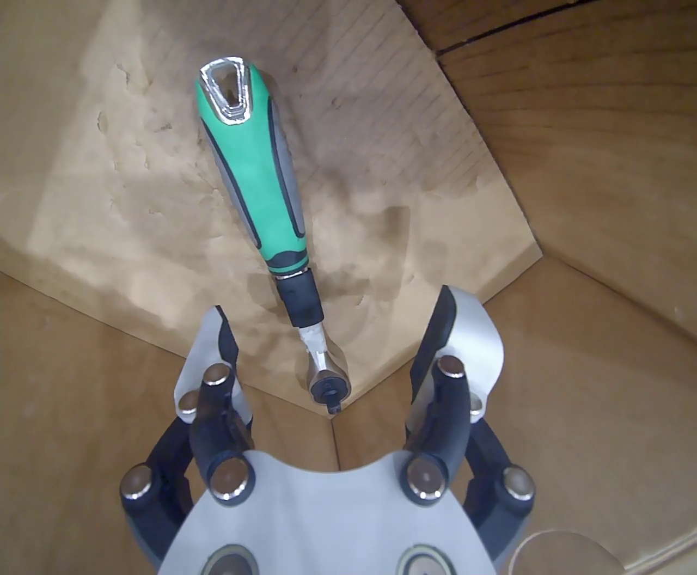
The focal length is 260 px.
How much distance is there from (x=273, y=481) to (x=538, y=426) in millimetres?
147

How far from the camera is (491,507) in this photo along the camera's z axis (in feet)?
0.207

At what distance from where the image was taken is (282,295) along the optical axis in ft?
0.479

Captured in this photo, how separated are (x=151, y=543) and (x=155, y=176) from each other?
0.438 ft

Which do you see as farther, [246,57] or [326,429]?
[326,429]

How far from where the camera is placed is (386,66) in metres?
0.106

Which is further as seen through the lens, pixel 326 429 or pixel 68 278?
pixel 326 429

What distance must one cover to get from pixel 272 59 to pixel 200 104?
0.036 metres

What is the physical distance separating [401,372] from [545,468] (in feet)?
0.362

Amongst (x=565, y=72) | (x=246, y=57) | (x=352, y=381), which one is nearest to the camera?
(x=565, y=72)

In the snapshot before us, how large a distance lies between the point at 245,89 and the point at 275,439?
21.1 centimetres

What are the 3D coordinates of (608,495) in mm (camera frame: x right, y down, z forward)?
(120, 86, 101)

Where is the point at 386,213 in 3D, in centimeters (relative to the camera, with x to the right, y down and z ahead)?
(2.9, -4.4, 14.5)

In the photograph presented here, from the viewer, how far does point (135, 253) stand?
0.137m

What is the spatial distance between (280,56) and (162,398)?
7.58 inches

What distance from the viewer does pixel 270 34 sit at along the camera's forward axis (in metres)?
0.096

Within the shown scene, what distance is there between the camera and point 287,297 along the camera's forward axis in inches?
5.76

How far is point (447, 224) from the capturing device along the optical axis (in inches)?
6.07

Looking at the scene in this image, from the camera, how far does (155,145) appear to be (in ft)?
0.366

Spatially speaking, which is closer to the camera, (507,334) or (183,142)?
(183,142)

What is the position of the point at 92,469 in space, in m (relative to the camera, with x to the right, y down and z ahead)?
(-0.116, 0.083, 0.122)

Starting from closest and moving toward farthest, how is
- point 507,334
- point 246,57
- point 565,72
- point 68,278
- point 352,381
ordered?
point 565,72, point 246,57, point 68,278, point 507,334, point 352,381

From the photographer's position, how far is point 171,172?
4.67 inches
